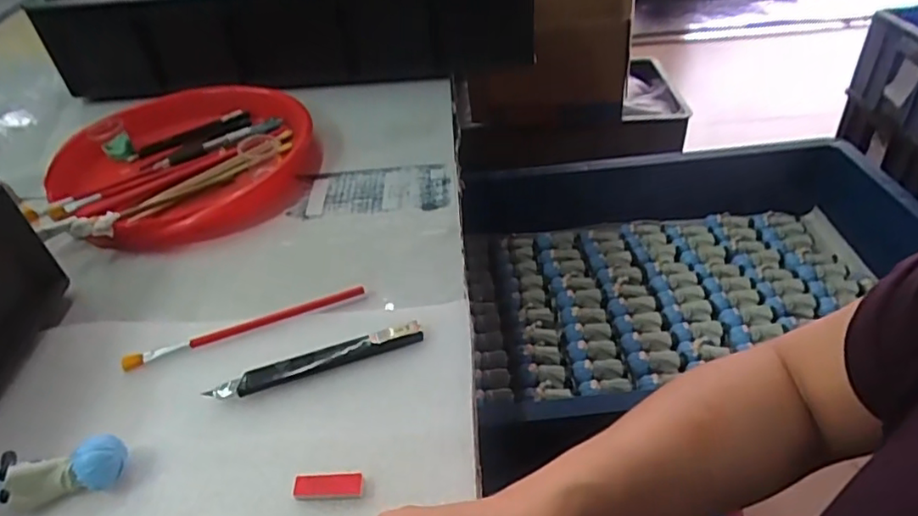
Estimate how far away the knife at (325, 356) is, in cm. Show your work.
Edge pixels: (204, 396), (421, 328)
Physical span parallel to the image plane ≈ 14.8 cm
Span in pixels = √((421 - 204)² + (396 - 328)²) = 227 px
Focal length ≈ 590 px
Distance = focal length · physical span / span in pixels = 590 · 14.8 / 227 = 38.5 cm
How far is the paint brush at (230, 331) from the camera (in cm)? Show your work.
Edge pixels: (121, 364), (364, 286)
Physical span parallel to the image plane ≈ 18.1 cm
Span in pixels = √((364 - 121)² + (364 - 286)²) = 255 px
Distance = focal length · physical span / span in pixels = 590 · 18.1 / 255 = 41.9 cm
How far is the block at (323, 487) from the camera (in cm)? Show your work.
Edge pixels: (292, 488), (364, 484)
Physical span parallel to the image plane ≈ 3.9 cm
Span in pixels = √((364 - 292)² + (488 - 484)²) = 72 px
Distance = focal length · physical span / span in pixels = 590 · 3.9 / 72 = 32.0 cm
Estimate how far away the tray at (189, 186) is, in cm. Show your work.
Edge pixels: (47, 200), (313, 134)
Physical span parallel to the image plane ≈ 27.4 cm
Span in pixels = √((313 - 47)² + (200 - 134)²) = 274 px
Distance = focal length · physical span / span in pixels = 590 · 27.4 / 274 = 59.0 cm
